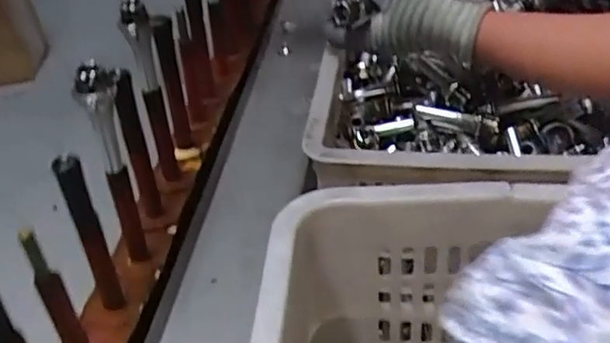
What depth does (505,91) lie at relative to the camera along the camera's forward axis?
0.64m

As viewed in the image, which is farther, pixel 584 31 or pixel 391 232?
pixel 584 31

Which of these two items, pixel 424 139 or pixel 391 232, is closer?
pixel 391 232

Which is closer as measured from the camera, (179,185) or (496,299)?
(496,299)

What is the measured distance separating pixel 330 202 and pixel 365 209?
2.4 cm

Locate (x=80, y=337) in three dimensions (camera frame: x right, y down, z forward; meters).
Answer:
(-0.153, 0.113, 0.423)

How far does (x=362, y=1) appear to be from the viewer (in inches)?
23.93

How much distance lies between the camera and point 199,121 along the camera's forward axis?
700 millimetres

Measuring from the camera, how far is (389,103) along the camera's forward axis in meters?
0.70

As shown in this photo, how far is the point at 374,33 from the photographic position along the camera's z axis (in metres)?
0.61

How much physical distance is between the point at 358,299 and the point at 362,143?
0.22 metres

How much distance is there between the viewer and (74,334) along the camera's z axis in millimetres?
421

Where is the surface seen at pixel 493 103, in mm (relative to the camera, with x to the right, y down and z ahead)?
(193, -69, 635)

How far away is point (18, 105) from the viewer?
0.89m

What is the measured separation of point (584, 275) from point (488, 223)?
0.15 m

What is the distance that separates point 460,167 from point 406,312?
0.12 m

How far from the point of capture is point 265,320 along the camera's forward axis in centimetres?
33.4

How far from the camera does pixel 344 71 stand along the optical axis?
0.78m

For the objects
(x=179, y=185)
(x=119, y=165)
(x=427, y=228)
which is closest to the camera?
(x=427, y=228)

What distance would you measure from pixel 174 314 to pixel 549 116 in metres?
0.41

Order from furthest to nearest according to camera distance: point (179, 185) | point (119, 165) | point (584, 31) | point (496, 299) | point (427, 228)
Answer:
point (179, 185) → point (584, 31) → point (119, 165) → point (427, 228) → point (496, 299)

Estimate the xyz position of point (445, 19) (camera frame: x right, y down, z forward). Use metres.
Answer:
(0.128, -0.139, 0.568)

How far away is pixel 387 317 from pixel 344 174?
119 mm
